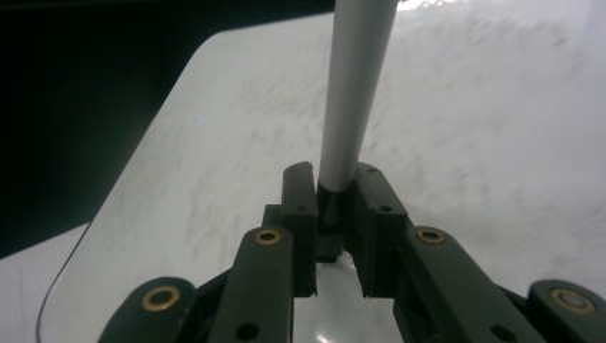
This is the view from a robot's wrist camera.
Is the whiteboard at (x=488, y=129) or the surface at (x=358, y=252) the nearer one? The surface at (x=358, y=252) is nearer the lens.
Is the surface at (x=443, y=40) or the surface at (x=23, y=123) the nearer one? The surface at (x=443, y=40) is nearer the lens.
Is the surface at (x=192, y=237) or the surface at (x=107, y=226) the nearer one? The surface at (x=192, y=237) is nearer the lens.
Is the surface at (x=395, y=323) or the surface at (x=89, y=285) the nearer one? The surface at (x=395, y=323) is nearer the lens.
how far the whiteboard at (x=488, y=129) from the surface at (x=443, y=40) Somewhere around 5.1 cm.
